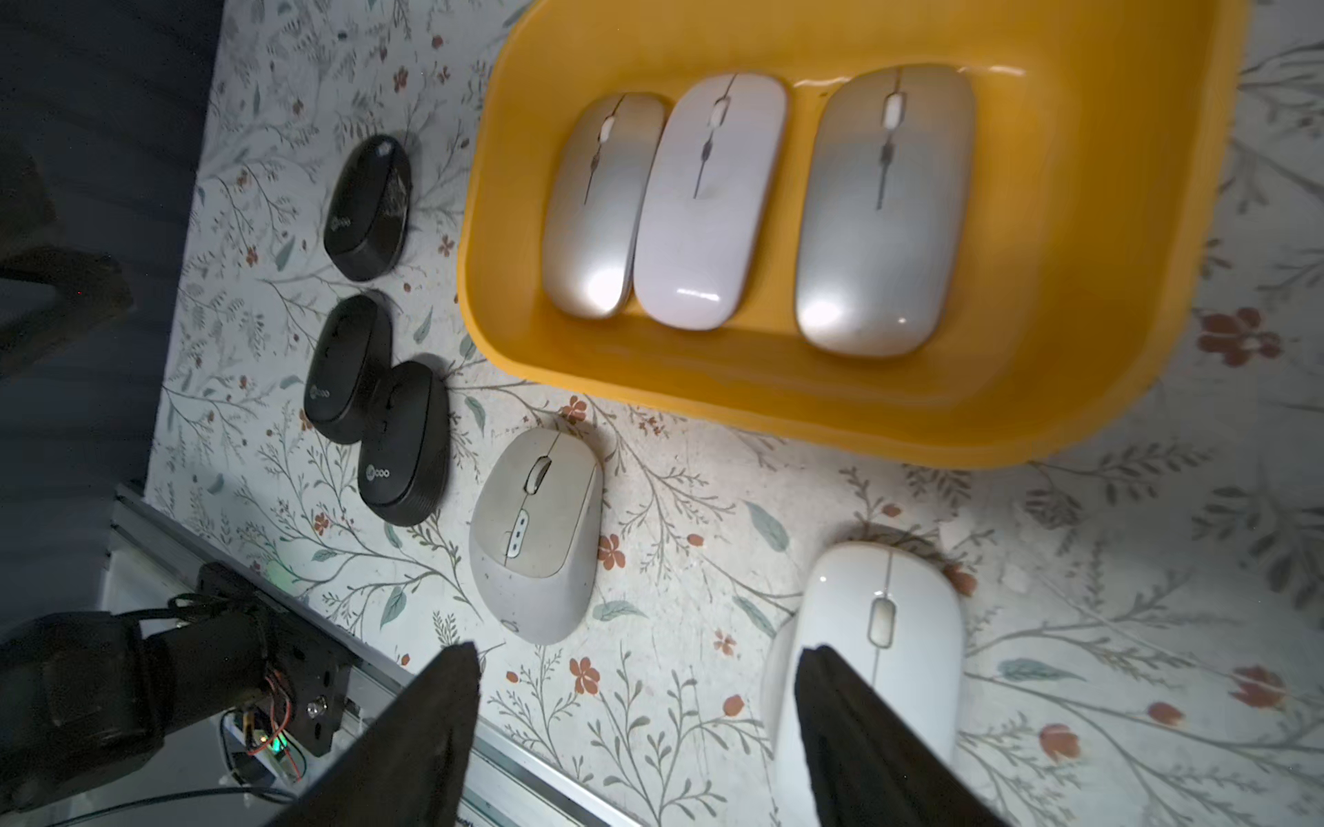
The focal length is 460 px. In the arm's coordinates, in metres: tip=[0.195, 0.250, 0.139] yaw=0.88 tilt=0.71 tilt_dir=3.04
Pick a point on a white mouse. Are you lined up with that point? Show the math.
White mouse: at (881, 609)
Going straight down, the gripper lands at: (768, 552)
Error right in the picture ≈ 0.045 m
Error up in the picture ≈ -0.012 m
Picture right, in the arm's axes = (cos(yaw), sin(yaw)) = (cos(0.88), sin(0.88)) = (0.637, 0.771)
Picture up, in the arm's axes = (-sin(yaw), cos(yaw)) = (-0.771, 0.637)
Move = error right × picture right + error up × picture up = 0.045 × (0.637, 0.771) + (-0.012) × (-0.771, 0.637) = (0.038, 0.027) m
New position = tip + move = (0.195, 0.250) + (0.038, 0.027) = (0.233, 0.277) m
Length of the move = √(0.038² + 0.027²) = 0.047 m
Lined up (within 0.02 m)? 0.047 ≥ 0.02, so no
